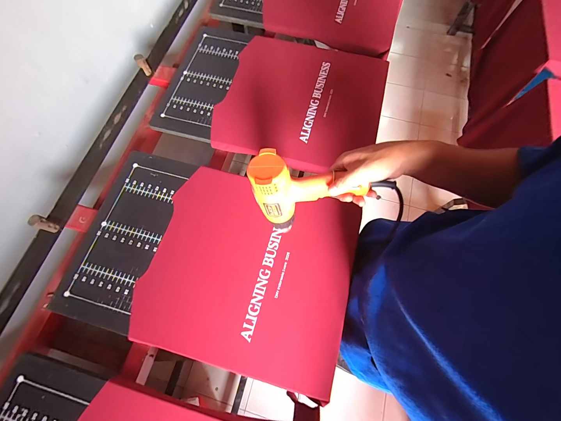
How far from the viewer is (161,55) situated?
2.607 feet

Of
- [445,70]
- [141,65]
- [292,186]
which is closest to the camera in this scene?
[292,186]

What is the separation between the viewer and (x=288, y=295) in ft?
1.771

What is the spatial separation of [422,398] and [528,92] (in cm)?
97.3

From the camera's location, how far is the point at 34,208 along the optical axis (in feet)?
2.135

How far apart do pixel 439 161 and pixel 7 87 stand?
874 millimetres

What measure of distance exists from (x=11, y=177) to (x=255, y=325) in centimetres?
67.3

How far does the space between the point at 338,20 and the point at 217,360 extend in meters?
1.052

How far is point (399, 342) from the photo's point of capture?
33.4 cm

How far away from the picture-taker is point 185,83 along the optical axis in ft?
2.453

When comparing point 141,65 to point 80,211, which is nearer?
point 80,211

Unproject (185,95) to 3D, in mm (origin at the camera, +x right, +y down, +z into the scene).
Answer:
(-275, -333, 735)

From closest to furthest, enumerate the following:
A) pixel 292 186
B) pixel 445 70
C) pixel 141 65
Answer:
pixel 292 186 → pixel 141 65 → pixel 445 70

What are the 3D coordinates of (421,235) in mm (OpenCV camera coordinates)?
(202, 36, 365)

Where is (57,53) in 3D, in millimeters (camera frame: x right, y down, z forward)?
(-535, -376, 610)

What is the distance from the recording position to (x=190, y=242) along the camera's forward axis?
1.891ft

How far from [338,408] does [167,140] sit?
143.2 centimetres

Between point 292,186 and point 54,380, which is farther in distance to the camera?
point 54,380

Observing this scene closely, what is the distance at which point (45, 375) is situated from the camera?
49.2cm

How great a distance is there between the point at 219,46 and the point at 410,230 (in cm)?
80.0

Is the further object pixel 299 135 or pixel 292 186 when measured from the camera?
pixel 299 135

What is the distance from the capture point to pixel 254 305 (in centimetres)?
53.0

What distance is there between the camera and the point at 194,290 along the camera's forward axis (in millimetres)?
539
